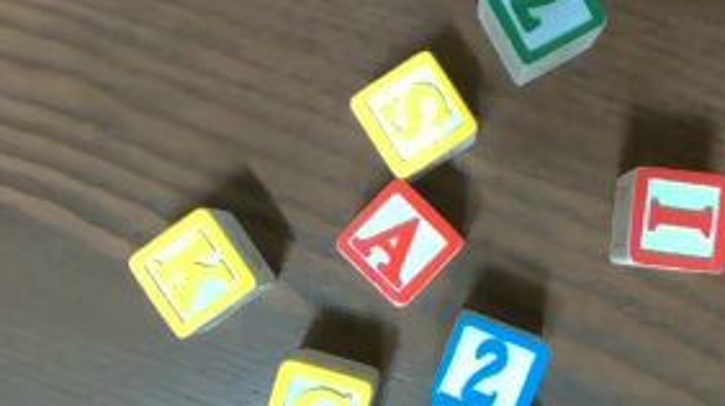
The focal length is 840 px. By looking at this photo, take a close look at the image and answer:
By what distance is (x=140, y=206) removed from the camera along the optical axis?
29.6cm

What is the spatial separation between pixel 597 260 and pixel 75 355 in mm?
182

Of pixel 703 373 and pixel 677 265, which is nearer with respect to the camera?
pixel 677 265

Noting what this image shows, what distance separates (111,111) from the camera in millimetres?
299

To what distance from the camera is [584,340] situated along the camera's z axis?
0.911 ft

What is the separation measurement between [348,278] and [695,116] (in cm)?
13.1

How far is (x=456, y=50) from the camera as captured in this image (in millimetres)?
288

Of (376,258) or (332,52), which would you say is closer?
(376,258)

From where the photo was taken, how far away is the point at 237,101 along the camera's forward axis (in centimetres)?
29.5

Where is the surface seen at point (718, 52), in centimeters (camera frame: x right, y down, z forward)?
(12.3, -5.2, 27.9)

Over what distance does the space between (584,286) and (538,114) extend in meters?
0.061

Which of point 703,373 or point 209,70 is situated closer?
point 703,373

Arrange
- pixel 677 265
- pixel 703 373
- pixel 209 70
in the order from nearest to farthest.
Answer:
pixel 677 265
pixel 703 373
pixel 209 70

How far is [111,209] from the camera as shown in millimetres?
297

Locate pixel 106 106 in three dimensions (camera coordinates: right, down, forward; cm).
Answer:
(-8.8, -3.3, 29.9)

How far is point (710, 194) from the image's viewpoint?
24.7 cm

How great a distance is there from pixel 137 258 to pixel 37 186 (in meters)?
0.061

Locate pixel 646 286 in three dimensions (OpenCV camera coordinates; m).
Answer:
(0.097, 0.028, 0.277)

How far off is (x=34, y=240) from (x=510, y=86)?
173mm

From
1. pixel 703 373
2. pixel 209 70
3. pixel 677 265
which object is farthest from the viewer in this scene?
pixel 209 70

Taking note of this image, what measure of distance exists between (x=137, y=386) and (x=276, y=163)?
90mm

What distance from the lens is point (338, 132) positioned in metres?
0.291

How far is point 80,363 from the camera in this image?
295 millimetres
